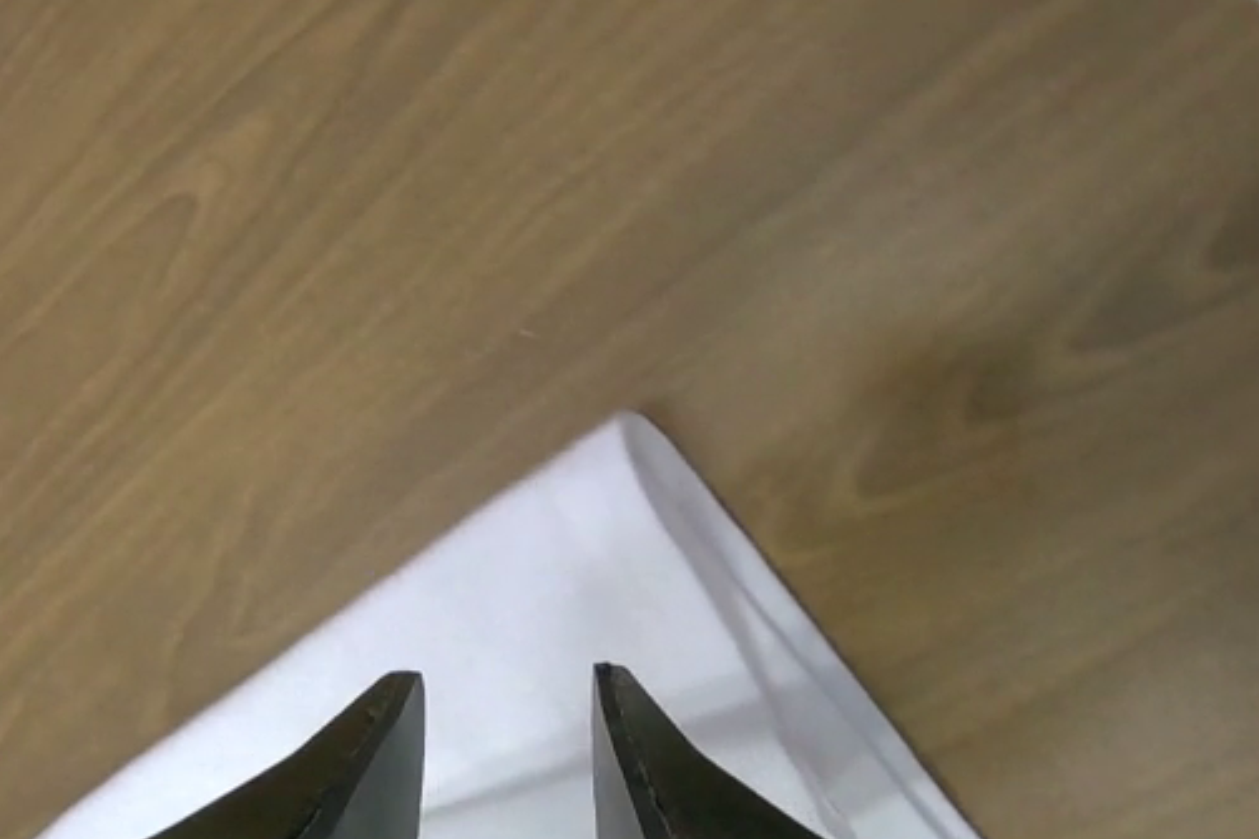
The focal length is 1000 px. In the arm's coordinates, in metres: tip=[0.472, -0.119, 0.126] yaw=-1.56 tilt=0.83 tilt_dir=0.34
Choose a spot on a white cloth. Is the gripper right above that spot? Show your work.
White cloth: pixel (604, 556)
Going straight down, the gripper lands at: (653, 605)
Error right in the image ~ -0.011 m
Error up in the image ~ 0.012 m
Image right, in the arm's axes = (cos(yaw), sin(yaw)) = (cos(-1.56), sin(-1.56)) = (0.011, -1.000)
Image up, in the arm's axes = (-sin(yaw), cos(yaw)) = (1.000, 0.011)
Move = error right * image right + error up * image up = -0.011 * (0.011, -1.000) + 0.012 * (1.000, 0.011) = (0.012, 0.011) m
Target = tip + move = (0.472, -0.119) + (0.012, 0.011) = (0.484, -0.108) m
Distance to move = sqrt(0.012**2 + 0.011**2) = 0.016 m
Lined up (within 0.02 m)? 0.016 < 0.02, so yes
